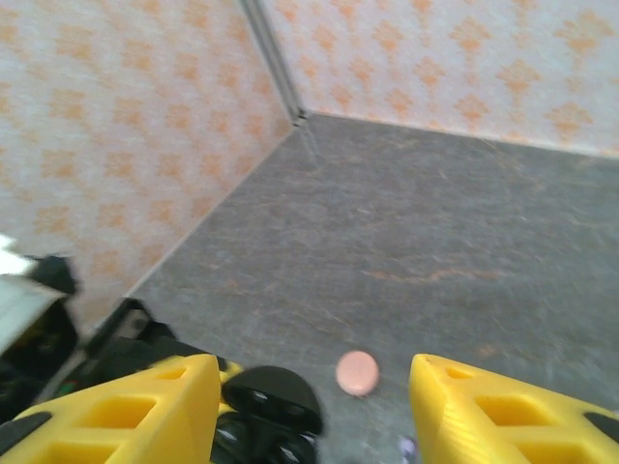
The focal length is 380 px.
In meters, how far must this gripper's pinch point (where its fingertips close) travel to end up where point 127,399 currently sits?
0.042

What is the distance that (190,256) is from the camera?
2.261 feet

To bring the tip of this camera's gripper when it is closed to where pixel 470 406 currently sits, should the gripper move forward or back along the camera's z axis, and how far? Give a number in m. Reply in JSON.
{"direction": "back", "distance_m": 0.028}

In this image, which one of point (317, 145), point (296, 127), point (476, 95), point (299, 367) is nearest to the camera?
point (299, 367)

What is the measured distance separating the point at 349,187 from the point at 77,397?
61.5 centimetres

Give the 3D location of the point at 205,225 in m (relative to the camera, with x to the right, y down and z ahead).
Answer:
(-0.209, -0.006, 0.733)

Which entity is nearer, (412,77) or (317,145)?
(412,77)

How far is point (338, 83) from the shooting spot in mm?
795

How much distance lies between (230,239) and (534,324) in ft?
1.586

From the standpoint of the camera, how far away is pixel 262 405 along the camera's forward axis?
151 mm

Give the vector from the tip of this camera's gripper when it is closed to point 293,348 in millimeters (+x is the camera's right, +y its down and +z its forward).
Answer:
(-26, 122, 402)

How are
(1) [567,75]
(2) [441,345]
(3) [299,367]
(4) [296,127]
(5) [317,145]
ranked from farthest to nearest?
(4) [296,127]
(5) [317,145]
(1) [567,75]
(3) [299,367]
(2) [441,345]

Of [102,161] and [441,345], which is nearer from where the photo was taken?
[441,345]

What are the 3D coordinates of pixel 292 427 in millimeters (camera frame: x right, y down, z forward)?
(-8, 80, 151)

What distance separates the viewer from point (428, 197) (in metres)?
0.588

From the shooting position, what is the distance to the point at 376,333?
47.1 centimetres

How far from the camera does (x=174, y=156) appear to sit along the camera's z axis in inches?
29.49

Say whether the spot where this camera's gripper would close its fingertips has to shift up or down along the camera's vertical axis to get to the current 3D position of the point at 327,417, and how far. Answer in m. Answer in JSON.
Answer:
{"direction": "down", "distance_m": 0.178}

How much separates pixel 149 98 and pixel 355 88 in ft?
1.304

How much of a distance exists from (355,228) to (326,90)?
0.388 m

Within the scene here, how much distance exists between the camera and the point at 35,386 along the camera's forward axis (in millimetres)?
136

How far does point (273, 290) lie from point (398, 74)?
0.444 m

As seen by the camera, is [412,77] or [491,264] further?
[412,77]

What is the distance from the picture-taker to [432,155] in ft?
2.131

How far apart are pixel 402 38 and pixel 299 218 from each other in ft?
1.140

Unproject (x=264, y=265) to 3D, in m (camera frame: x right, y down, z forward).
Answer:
(-0.079, 0.059, 0.612)

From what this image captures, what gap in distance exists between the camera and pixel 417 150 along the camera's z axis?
67.0cm
